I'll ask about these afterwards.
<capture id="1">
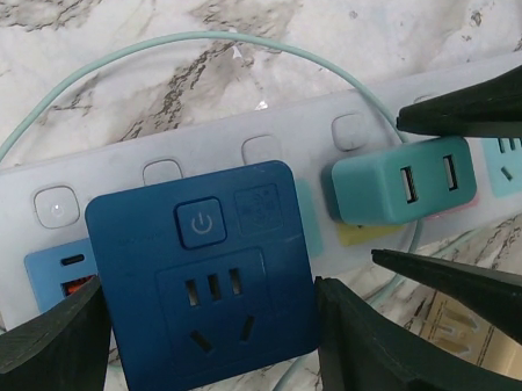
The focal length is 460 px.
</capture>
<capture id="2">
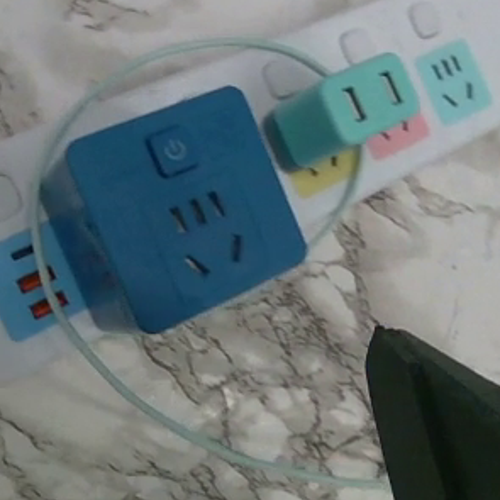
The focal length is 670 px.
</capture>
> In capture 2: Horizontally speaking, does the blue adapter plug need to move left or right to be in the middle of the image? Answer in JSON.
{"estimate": "right"}
